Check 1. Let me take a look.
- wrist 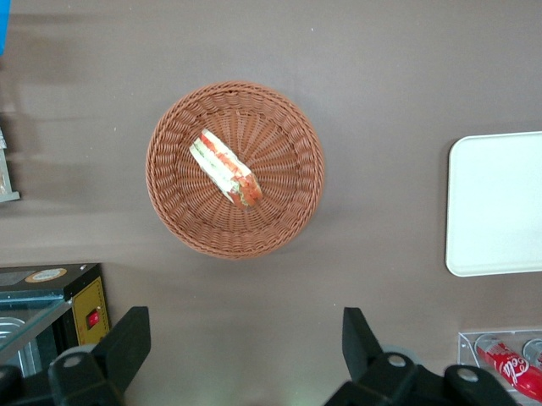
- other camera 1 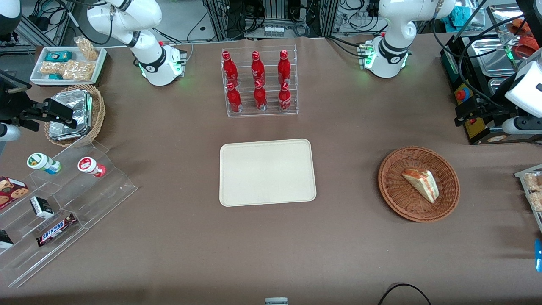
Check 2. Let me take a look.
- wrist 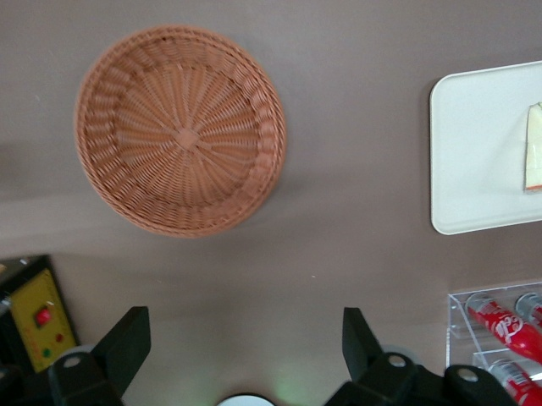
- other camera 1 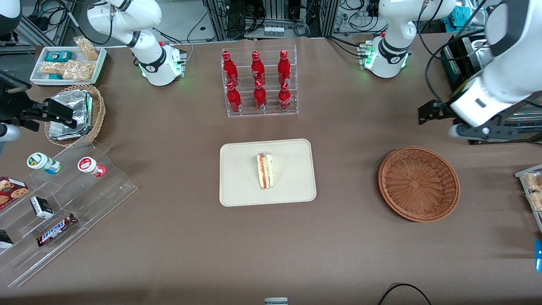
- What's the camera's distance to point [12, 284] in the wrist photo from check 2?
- ~0.470m
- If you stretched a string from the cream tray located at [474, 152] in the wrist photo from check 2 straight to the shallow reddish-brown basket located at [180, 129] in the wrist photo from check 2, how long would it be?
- ~0.478m
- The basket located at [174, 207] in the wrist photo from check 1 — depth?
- ~0.571m
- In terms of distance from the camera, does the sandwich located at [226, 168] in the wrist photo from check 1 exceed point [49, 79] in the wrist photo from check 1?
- Nope
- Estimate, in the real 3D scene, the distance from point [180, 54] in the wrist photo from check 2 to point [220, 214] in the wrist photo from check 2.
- ~0.236m
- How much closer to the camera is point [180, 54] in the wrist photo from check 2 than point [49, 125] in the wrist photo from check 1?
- 0.120m
